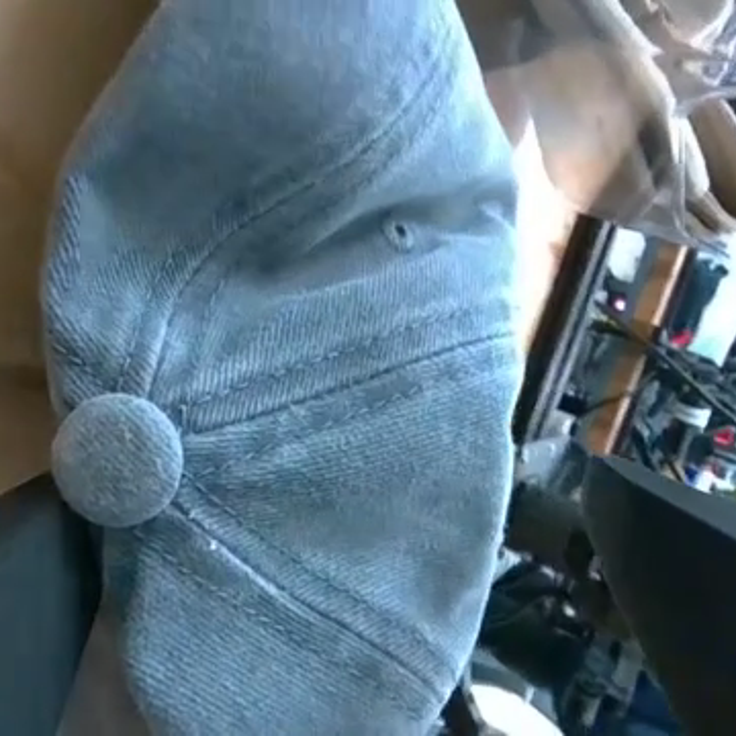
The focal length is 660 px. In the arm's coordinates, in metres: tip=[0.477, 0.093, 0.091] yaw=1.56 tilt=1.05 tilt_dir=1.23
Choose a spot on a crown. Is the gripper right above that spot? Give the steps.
Crown: pixel (309, 307)
Spot straight below the gripper: (374, 489)
Gap right in the image ≈ 0.001 m
Gap up in the image ≈ 0.031 m
Image right, in the arm's axes = (cos(yaw), sin(yaw)) = (cos(1.56), sin(1.56)) = (0.011, 1.000)
Image up, in the arm's axes = (-sin(yaw), cos(yaw)) = (-1.000, 0.011)
Move = gap right · image right + gap up · image up = 0.001 · (0.011, 1.000) + 0.031 · (-1.000, 0.011) = (-0.031, 0.001) m
Target = tip + move = (0.477, 0.093) + (-0.031, 0.001) = (0.446, 0.094) m
Distance to move = √((-0.031)² + 0.001²) = 0.031 m
Lined up (within 0.02 m)? 0.031 ≥ 0.02, so no
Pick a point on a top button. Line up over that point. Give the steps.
Top button: pixel (115, 454)
Spot straight below the gripper: (374, 489)
Gap right in the image ≈ -0.032 m
Gap up in the image ≈ 0.025 m
Image right, in the arm's axes = (cos(yaw), sin(yaw)) = (cos(1.56), sin(1.56)) = (0.011, 1.000)
Image up, in the arm's axes = (-sin(yaw), cos(yaw)) = (-1.000, 0.011)
Move = gap right · image right + gap up · image up = -0.032 · (0.011, 1.000) + 0.025 · (-1.000, 0.011) = (-0.025, -0.032) m
Target = tip + move = (0.477, 0.093) + (-0.025, -0.032) = (0.452, 0.061) m
Distance to move = √((-0.025)² + (-0.032)²) = 0.041 m
Lined up to begin with (within 0.02 m)? 0.041 ≥ 0.02, so no
